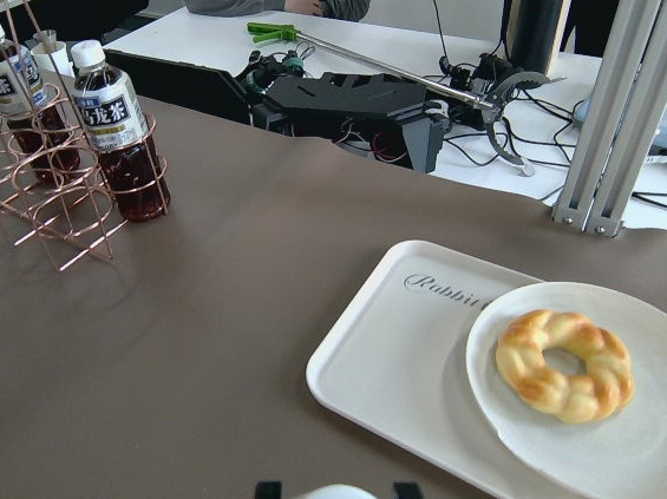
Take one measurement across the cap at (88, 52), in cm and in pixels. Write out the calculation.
True span ~ 3.0 cm
Opposite edges: (72, 57), (102, 49)
Span in pixels = sqrt((102 - 72)**2 + (57 - 49)**2) = 31 px
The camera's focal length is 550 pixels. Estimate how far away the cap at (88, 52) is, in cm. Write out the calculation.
Depth = focal length * true span / span in pixels = 550 * 3.0 / 31 = 53.2 cm
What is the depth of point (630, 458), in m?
0.398
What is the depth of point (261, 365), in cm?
49.6
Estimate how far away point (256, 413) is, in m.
0.458
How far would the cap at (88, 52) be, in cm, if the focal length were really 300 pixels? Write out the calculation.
Depth = focal length * true span / span in pixels = 300 * 3.0 / 31 = 29.0 cm
